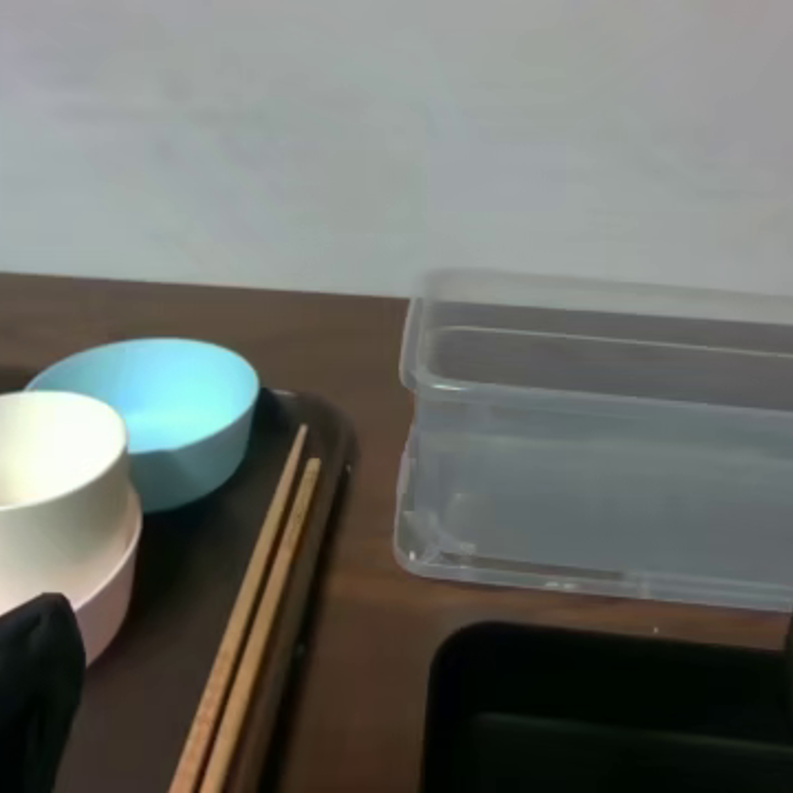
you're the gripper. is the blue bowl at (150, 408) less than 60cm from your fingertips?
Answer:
yep
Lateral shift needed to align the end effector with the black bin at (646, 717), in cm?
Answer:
Roughly 8.4cm to the right.
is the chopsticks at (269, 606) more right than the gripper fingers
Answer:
nope
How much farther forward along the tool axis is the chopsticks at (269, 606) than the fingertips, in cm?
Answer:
It's 16.7cm.
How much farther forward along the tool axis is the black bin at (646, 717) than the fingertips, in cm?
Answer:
Around 12.1cm forward.
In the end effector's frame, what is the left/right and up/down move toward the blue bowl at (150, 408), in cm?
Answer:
To center the blue bowl at (150, 408) on the tool axis, the gripper moves 16.1cm to the left and 11.3cm down.
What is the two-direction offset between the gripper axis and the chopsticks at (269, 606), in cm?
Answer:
Move the gripper 6.5cm to the left and 13.8cm down.
